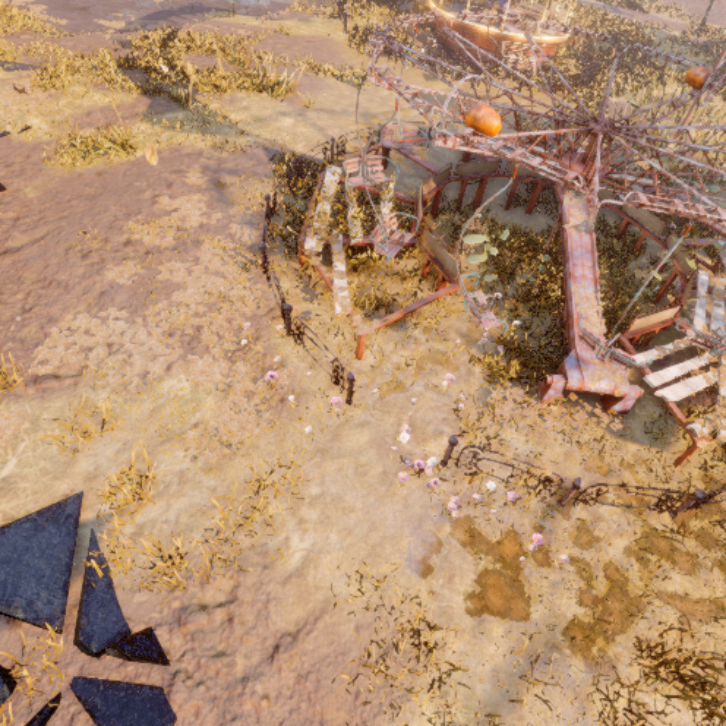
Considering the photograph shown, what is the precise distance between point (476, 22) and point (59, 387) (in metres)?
26.4

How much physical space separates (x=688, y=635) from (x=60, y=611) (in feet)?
27.2

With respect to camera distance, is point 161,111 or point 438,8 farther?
point 438,8

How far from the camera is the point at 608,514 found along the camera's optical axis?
7200 millimetres

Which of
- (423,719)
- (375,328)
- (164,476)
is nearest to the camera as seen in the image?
(423,719)

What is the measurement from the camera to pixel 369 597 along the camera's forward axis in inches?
240

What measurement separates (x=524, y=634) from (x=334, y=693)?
97.6 inches

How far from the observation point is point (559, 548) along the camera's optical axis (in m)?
6.74

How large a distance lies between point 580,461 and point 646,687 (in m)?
3.46

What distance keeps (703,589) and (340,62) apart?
76.2ft

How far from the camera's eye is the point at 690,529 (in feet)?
23.5

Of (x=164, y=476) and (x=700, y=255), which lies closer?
(x=164, y=476)

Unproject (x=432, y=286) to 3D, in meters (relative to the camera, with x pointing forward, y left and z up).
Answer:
(10.75, -1.64, 1.73)

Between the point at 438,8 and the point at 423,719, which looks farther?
the point at 438,8

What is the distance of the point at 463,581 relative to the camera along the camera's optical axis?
248 inches

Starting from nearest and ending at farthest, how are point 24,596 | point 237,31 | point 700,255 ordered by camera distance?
point 24,596, point 700,255, point 237,31

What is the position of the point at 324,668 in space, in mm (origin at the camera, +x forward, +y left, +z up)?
(5713, 469, -3833)

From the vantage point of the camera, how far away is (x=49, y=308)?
9694mm

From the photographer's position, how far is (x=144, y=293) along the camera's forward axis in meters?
9.75

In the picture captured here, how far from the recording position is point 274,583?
613 cm

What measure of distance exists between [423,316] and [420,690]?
6.81 m

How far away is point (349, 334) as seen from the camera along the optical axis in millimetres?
9517

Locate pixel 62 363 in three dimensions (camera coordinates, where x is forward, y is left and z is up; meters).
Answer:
(8.72, 5.23, -0.05)
